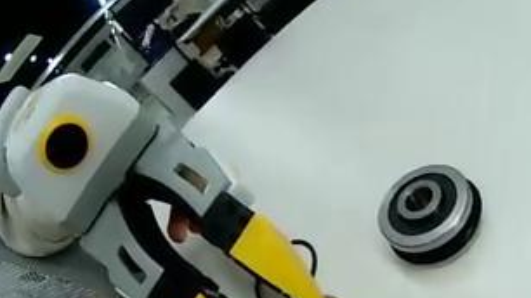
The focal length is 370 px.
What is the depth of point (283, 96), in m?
0.37
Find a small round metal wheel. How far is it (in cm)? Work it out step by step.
Position in the image: (429, 215)
Edge pixels: (395, 252), (467, 180)
Apparent size = √((467 − 395)² + (252 − 180)²) = 102 px
Actual size ≈ 4.1 cm
Distance = focal length × actual size ÷ apparent size = 370 × 4.1 ÷ 102 = 14.9 cm
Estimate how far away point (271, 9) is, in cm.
246.7
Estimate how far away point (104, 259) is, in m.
0.15
